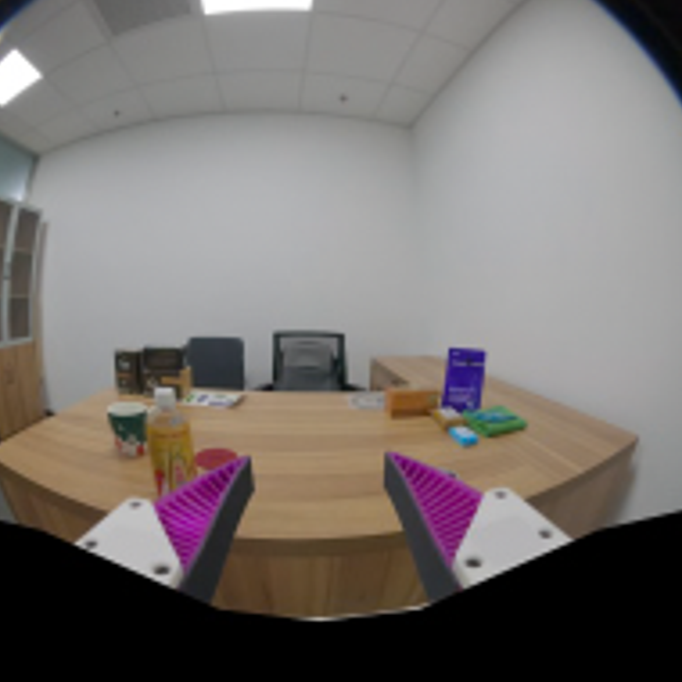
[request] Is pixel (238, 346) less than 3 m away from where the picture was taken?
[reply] Yes
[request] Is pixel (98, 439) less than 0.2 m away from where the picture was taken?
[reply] No
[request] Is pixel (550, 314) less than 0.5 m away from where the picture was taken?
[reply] No
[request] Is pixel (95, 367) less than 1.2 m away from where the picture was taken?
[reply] No
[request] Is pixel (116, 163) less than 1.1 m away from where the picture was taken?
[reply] No
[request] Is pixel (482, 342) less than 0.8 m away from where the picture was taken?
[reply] No
